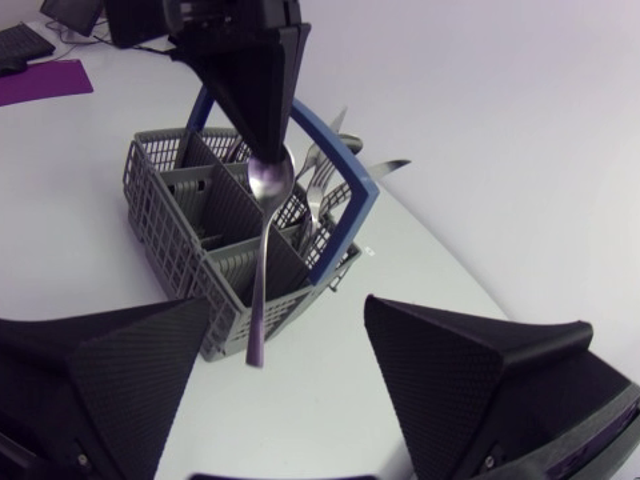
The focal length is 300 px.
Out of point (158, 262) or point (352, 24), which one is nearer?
point (158, 262)

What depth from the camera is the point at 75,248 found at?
0.252 metres

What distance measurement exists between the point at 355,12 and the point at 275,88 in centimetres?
77.1

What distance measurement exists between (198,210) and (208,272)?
132 millimetres

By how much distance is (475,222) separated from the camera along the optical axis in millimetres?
665

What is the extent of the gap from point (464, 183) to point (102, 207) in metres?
0.714

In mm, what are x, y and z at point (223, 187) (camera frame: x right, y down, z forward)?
(-95, -52, 285)

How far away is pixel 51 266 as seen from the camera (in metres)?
0.223

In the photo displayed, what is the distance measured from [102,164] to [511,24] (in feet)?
2.815

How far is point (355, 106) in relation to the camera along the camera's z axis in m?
0.754

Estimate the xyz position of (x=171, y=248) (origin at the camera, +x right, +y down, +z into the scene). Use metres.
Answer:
(-0.123, 0.008, 0.231)

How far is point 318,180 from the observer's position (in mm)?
271

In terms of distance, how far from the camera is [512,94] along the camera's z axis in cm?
51.9

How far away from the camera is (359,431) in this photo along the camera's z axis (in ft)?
0.933

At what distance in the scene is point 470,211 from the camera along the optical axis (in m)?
0.666

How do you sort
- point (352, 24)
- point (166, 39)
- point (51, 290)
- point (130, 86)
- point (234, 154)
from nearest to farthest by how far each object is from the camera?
point (51, 290) < point (234, 154) < point (130, 86) < point (352, 24) < point (166, 39)

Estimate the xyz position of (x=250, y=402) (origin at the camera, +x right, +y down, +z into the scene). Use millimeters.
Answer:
(-63, 156, 255)

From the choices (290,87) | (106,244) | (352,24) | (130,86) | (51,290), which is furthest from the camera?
(352,24)

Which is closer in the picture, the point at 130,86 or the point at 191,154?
the point at 191,154

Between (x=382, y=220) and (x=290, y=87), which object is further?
(x=382, y=220)

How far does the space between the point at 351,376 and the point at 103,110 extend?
2.008 ft

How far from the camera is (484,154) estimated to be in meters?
0.605

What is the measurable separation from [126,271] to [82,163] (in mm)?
204
